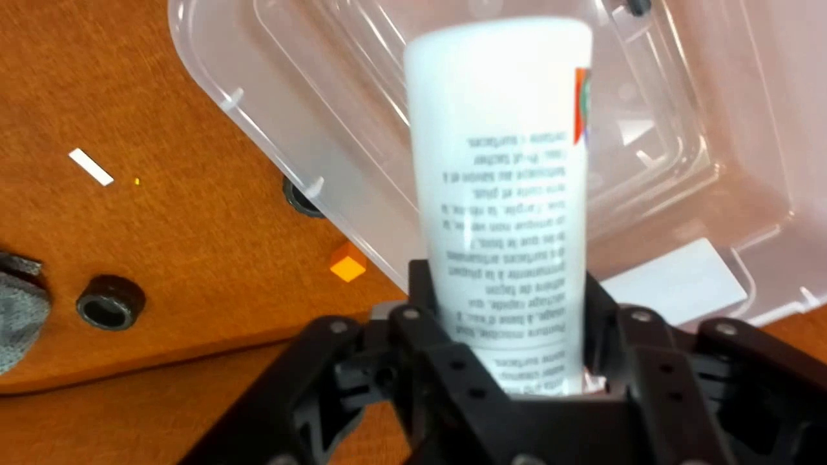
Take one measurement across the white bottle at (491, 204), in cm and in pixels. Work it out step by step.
Physical size ≈ 4.7 cm
Edge pixels: (418, 203), (586, 207)
Size in pixels = sqrt((586 - 418)^2 + (207 - 203)^2) = 168 px
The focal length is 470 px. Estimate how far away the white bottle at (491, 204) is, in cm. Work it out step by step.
Depth = focal length * physical size / size in pixels = 470 * 4.7 / 168 = 13.1 cm
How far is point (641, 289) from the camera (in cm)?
42.2
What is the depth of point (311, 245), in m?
0.502
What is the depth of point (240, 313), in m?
0.565
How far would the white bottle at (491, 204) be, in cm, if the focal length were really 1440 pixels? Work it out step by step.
Depth = focal length * physical size / size in pixels = 1440 * 4.7 / 168 = 40.3 cm
